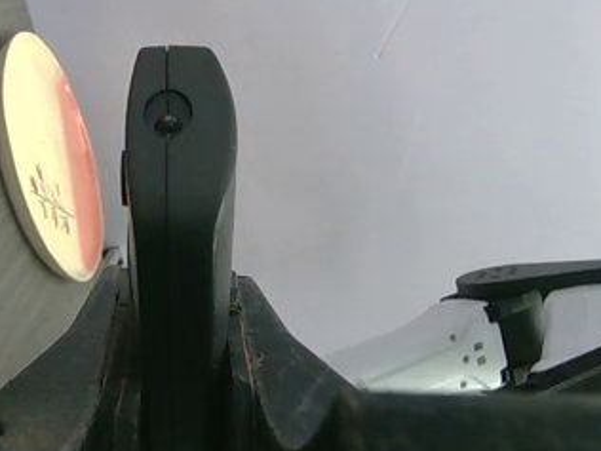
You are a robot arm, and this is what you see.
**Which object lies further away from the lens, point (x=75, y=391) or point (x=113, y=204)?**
point (x=113, y=204)

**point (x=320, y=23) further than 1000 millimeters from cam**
No.

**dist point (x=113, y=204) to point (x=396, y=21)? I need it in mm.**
332

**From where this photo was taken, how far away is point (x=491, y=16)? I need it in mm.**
720

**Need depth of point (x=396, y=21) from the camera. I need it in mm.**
714

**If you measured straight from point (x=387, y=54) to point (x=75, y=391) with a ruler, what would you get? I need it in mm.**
675

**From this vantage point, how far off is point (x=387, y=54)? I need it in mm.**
724

